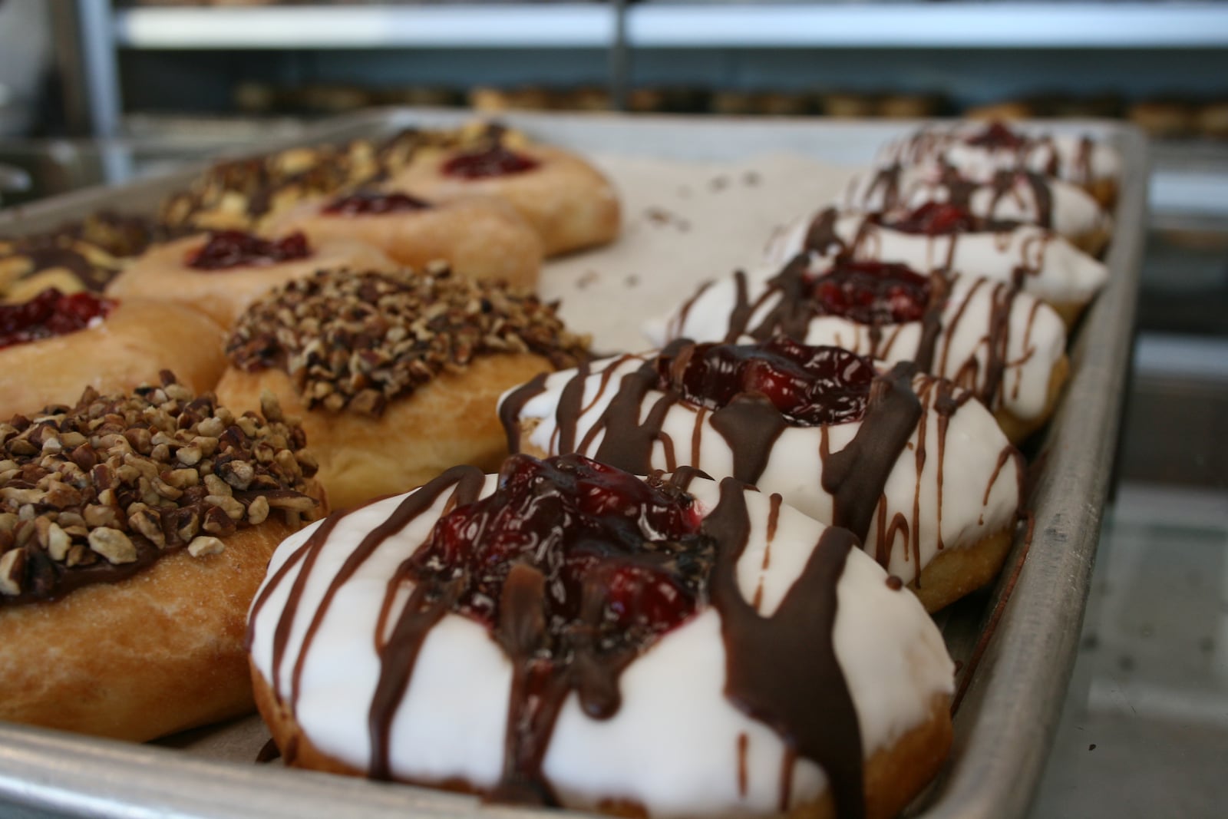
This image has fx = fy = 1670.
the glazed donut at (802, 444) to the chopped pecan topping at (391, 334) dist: 4.4 in
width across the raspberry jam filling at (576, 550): 1.9 in
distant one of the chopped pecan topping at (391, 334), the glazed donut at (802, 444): The chopped pecan topping
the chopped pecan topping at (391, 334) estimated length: 3.3 in
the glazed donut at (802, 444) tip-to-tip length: 4.1 in
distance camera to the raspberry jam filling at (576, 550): 11.1 in
